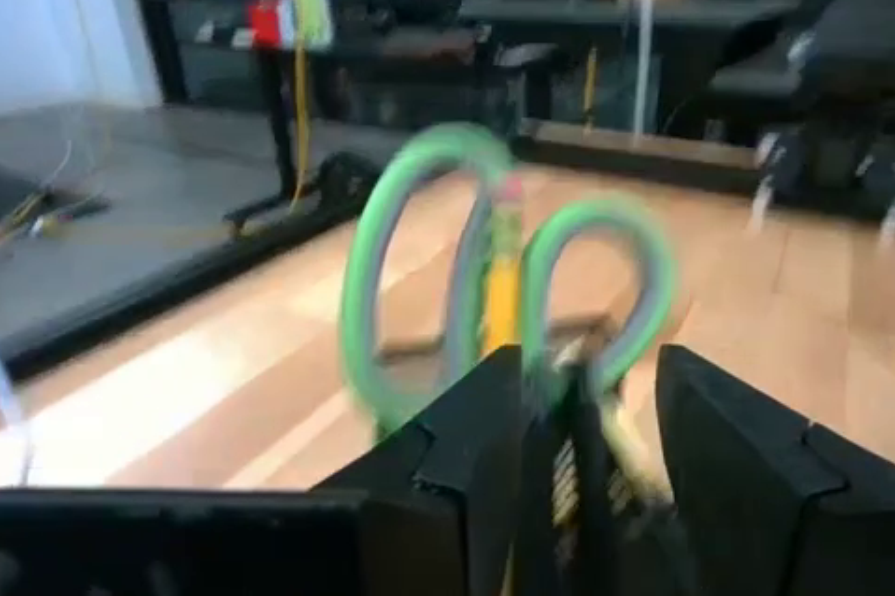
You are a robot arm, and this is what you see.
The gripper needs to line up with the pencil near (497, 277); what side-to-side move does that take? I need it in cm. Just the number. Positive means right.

-1.7

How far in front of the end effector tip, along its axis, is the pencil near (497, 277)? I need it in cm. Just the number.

3.1

